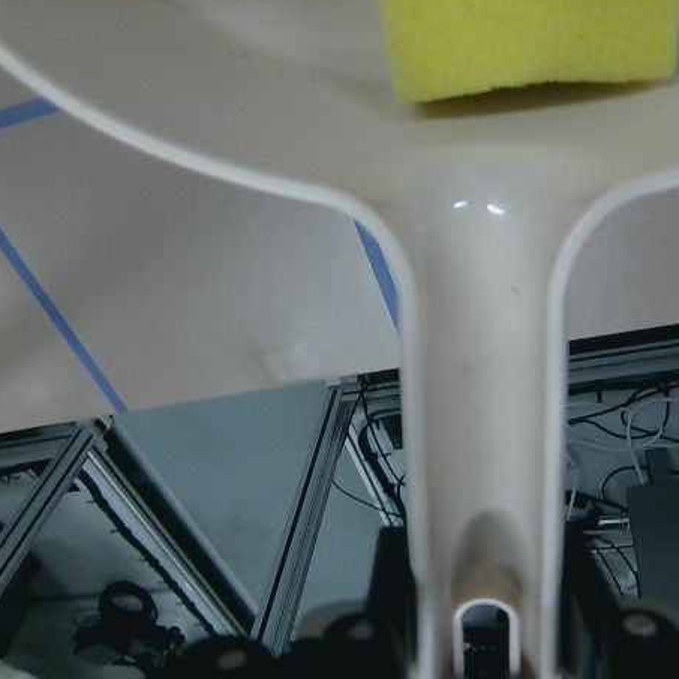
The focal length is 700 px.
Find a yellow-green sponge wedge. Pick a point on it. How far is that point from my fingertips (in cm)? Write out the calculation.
Where the fingertips would meet: at (482, 571), depth ≈ 16.0 cm
Yellow-green sponge wedge: at (472, 26), depth ≈ 16.3 cm
Forward = object depth - fingertip depth = 16.3 - 16.0 = 0.3 cm
Right of the fingertips ≈ -0.2 cm
Down from the fingertips ≈ -12.7 cm
Straight-line distance = √(forward² + right² + down²) = √(0.3² + (-0.2)² + (-12.7)²) = 12.7 cm
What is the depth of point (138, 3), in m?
0.15
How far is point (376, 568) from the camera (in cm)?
13.8
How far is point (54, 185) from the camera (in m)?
0.42
